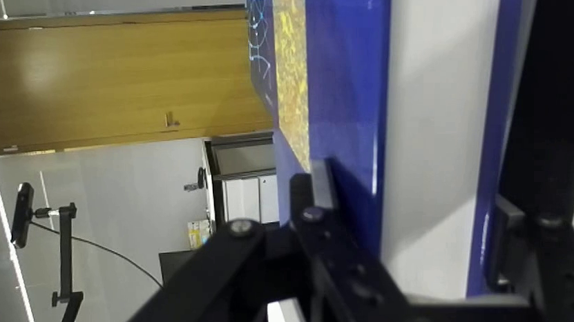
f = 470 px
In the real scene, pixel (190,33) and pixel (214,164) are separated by 1.06 m, point to point.
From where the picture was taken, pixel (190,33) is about 3.71 m away.
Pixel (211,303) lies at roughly 0.10 m from the camera.
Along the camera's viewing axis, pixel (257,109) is 4.12 m out.
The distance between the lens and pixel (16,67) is 3.54 m.
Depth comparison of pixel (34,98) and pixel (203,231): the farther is pixel (203,231).
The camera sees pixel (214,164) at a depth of 3.76 m.
